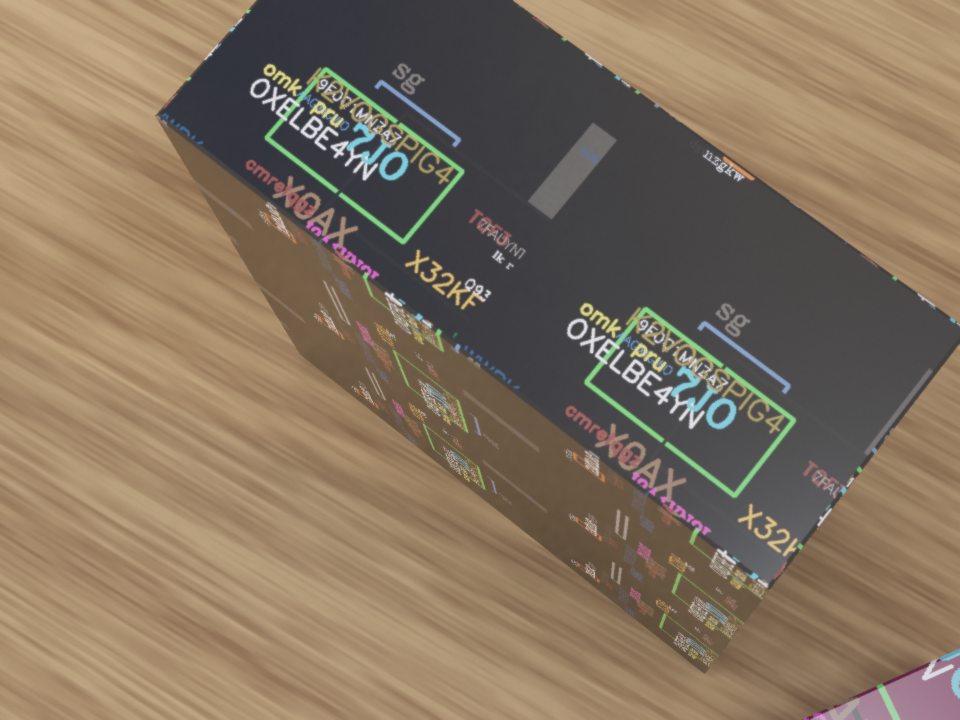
As the crow flies, the box at (556, 291) to point (309, 448) is 21.3cm.
Between the box at (556, 291) and point (309, 448), the one lying at greater depth is point (309, 448).
The estimated distance from point (165, 85) to point (250, 59) is 22.2cm.
In the comparison between point (165, 85) and point (836, 707), the closer to the camera is point (836, 707).
distance from point (682, 572) to point (836, 707) is roughly 6.9cm
The estimated distance from point (405, 428) to point (237, 504) is 5.9cm.
Point (250, 59) lies at roughly 38.0cm from the camera.
